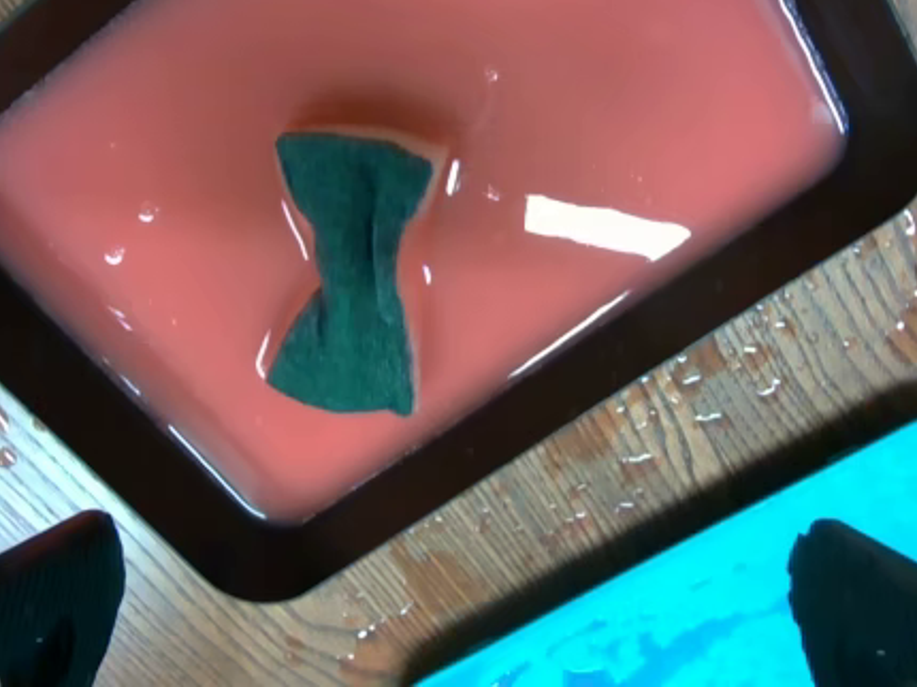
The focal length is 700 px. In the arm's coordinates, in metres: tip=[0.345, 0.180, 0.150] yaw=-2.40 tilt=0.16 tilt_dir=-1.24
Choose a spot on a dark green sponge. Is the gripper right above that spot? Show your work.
Dark green sponge: at (359, 178)
Going straight down, the gripper lands at: (428, 270)
Error right in the image ~ -0.021 m
Error up in the image ~ 0.035 m
Image right, in the arm's axes = (cos(yaw), sin(yaw)) = (cos(-2.40), sin(-2.40)) = (-0.737, -0.675)
Image up, in the arm's axes = (-sin(yaw), cos(yaw)) = (0.675, -0.737)
Move = error right * image right + error up * image up = -0.021 * (-0.737, -0.675) + 0.035 * (0.675, -0.737) = (0.039, -0.012) m
Goal = tip + move = (0.345, 0.180) + (0.039, -0.012) = (0.384, 0.168) m
Length of the move = sqrt(0.039**2 + (-0.012)**2) = 0.041 m
Lined up (within 0.02 m)? 0.041 >= 0.02, so no
